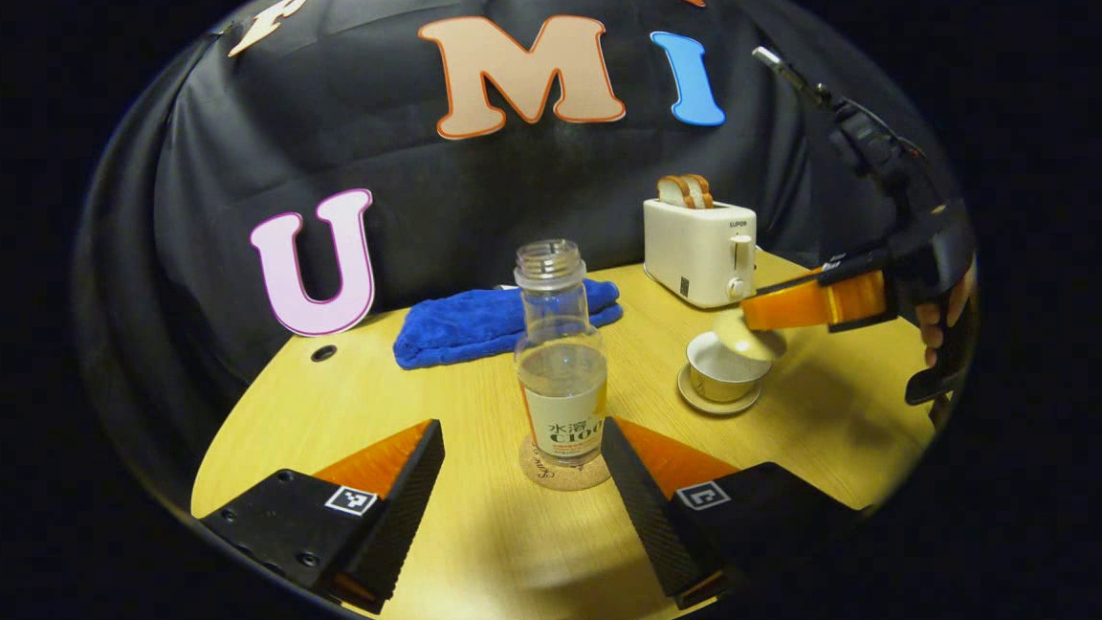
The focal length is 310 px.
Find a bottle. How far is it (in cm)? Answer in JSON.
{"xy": [557, 354], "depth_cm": 16.2}
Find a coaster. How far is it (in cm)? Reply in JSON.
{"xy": [565, 478], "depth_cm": 20.2}
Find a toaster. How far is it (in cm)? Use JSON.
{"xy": [697, 239], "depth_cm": 38.3}
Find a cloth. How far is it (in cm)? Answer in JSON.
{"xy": [468, 325], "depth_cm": 44.3}
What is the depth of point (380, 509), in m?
0.062
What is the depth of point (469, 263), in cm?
58.4
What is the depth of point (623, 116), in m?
0.474
